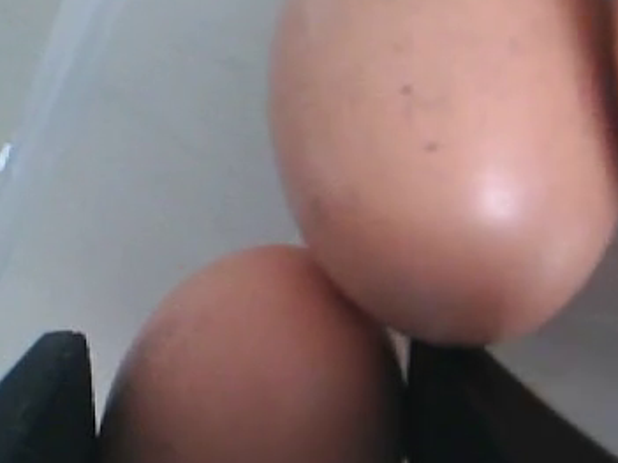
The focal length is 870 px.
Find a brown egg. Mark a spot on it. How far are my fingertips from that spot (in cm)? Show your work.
Where the fingertips would meet: at (248, 394), depth ~ 12.0 cm
Brown egg: at (249, 439), depth ~ 9.8 cm
Ahead = object depth - fingertip depth = 9.8 - 12.0 = -2.2 cm
Right of the fingertips ~ 0.0 cm
Down from the fingertips ~ -0.1 cm
Distance = sqrt(ahead**2 + right**2 + down**2) = sqrt((-2.2)**2 + 0.0**2 + (-0.1)**2) = 2.2 cm
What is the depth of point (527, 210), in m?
0.089
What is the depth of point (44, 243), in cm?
19.9
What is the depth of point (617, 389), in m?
0.122
